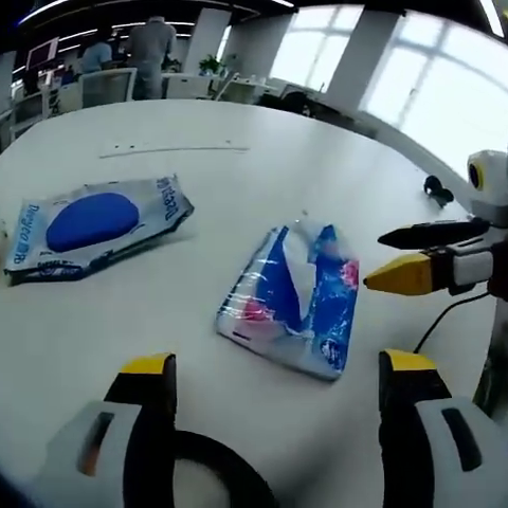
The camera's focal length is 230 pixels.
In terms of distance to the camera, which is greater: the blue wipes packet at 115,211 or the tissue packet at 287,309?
Out of the blue wipes packet at 115,211 and the tissue packet at 287,309, the one further from the camera is the blue wipes packet.

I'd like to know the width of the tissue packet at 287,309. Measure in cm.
In reality, the tissue packet at 287,309 is 10.7 cm wide.

